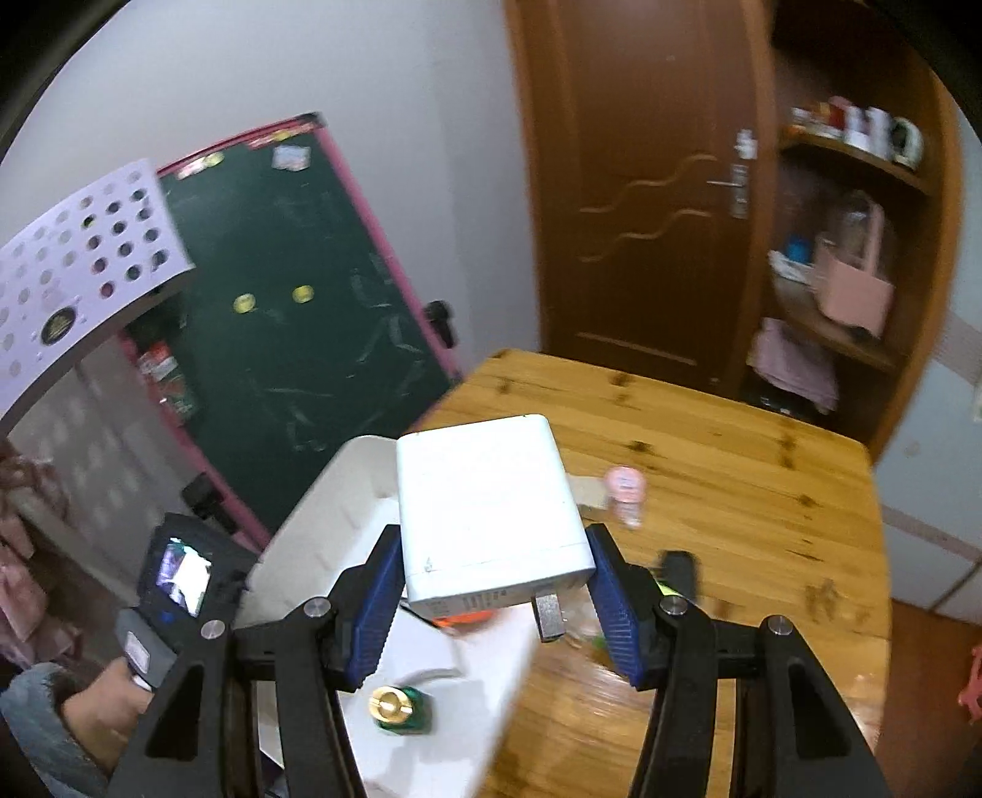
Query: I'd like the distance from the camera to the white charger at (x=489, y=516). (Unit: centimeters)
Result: Looks like 11.1 cm.
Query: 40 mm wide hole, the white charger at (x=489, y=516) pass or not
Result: No
